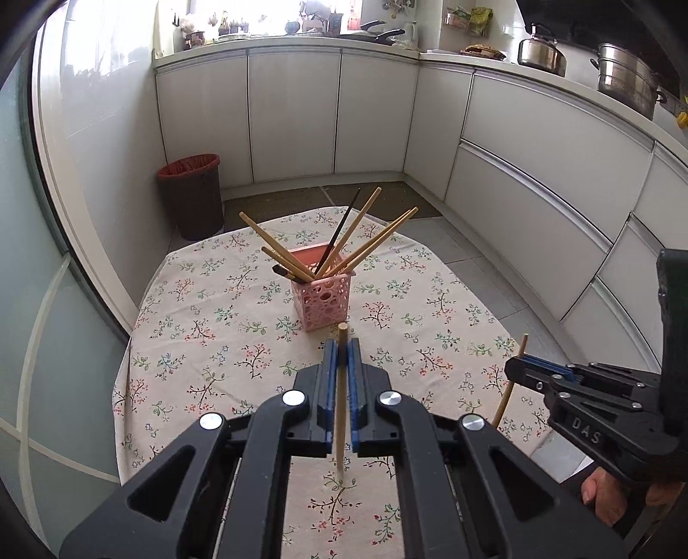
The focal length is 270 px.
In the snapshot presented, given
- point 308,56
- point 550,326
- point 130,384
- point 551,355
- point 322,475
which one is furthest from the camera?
point 308,56

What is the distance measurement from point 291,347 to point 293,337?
17mm

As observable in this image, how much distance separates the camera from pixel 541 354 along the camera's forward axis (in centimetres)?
66.5

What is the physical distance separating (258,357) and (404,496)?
0.34m

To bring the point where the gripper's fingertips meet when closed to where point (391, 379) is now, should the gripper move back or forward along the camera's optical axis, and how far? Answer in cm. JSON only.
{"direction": "forward", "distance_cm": 21.1}

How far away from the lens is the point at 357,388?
82mm

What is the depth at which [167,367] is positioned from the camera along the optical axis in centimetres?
31.6

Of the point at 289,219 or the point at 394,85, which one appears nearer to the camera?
the point at 289,219

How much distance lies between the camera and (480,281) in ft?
2.95

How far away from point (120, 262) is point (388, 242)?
69.5cm

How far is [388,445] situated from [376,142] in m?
1.39

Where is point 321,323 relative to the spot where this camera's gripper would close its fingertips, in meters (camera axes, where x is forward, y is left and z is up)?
(0.263, 0.033, -0.027)

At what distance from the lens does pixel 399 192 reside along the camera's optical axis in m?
1.36

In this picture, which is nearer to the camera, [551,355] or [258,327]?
[258,327]

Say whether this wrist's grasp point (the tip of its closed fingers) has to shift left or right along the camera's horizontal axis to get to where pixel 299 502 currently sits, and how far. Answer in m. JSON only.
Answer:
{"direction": "left", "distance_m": 0.050}

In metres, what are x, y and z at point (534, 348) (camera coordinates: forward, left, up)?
(0.685, -0.623, -0.218)

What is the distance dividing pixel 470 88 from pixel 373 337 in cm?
101.8

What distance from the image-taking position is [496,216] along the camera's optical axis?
0.86 m

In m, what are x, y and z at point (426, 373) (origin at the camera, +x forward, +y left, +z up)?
(0.349, -0.117, -0.130)

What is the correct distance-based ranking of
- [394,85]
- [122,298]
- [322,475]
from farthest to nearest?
[394,85], [122,298], [322,475]

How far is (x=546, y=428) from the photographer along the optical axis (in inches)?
10.62

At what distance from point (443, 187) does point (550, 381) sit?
1.16 m

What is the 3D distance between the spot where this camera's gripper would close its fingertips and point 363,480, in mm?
223

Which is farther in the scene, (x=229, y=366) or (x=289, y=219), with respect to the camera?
(x=289, y=219)

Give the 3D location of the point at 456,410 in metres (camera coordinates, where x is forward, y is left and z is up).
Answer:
(0.307, -0.152, -0.175)

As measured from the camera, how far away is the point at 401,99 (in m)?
1.07

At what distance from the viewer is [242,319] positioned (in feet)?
1.30
